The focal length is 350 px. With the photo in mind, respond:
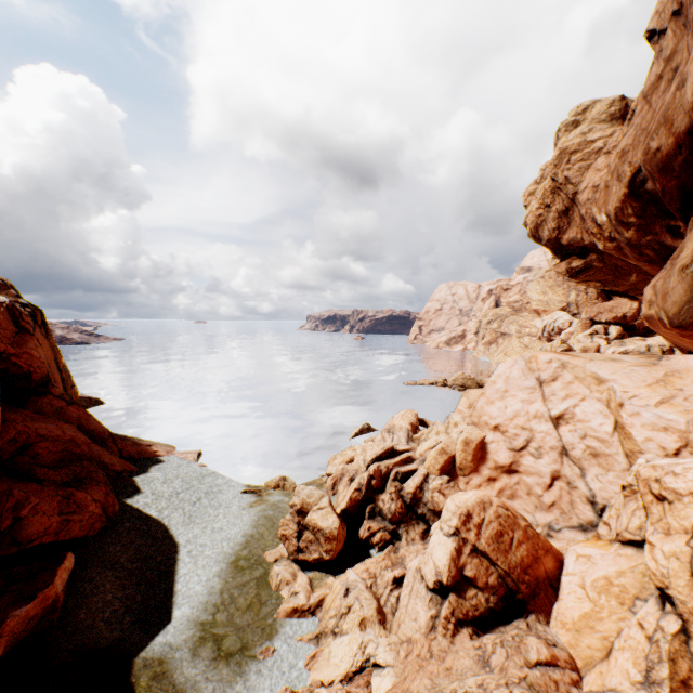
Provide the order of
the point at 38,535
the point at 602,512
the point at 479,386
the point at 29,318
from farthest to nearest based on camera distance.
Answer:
the point at 479,386 > the point at 29,318 > the point at 38,535 > the point at 602,512

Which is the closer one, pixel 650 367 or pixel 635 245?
pixel 635 245

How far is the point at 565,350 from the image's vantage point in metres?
65.6

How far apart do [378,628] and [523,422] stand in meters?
10.1

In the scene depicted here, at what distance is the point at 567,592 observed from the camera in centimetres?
1080

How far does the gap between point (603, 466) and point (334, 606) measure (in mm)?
11428

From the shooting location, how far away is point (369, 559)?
15.5 metres

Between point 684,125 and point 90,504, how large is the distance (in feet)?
83.1

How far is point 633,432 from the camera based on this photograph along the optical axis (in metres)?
11.9

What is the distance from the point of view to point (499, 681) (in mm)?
8836

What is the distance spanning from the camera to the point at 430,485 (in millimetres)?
17438

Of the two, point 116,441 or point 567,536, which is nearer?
point 567,536

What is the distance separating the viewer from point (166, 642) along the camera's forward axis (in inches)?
455

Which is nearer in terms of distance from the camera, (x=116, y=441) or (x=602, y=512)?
(x=602, y=512)

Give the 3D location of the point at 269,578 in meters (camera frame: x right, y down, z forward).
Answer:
(-3.41, 10.23, 15.26)

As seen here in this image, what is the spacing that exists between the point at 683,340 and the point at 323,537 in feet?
49.9

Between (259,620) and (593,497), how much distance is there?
13.7 metres

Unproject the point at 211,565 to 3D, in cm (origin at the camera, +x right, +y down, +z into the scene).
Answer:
(-610, 993, 1569)

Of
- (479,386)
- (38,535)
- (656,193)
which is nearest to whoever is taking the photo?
(656,193)

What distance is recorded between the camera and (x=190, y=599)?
13859mm

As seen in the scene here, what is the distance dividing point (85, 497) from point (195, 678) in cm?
1065

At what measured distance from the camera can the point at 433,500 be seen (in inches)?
670

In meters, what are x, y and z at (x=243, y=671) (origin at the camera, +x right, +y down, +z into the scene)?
(-3.38, 10.65, 11.34)
